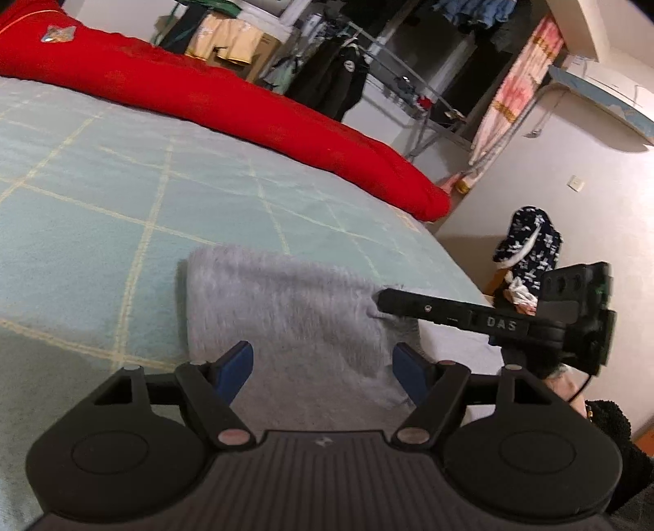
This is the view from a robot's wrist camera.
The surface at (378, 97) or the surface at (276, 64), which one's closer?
The surface at (276, 64)
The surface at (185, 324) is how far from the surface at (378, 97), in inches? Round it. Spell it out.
One hundred eleven inches
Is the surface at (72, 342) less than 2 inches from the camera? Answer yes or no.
No
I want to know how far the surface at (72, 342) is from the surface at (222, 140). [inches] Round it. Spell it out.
Twenty-two inches
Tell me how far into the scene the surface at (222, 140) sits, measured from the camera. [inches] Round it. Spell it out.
Twenty-three inches
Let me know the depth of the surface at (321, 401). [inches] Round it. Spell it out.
Eight inches
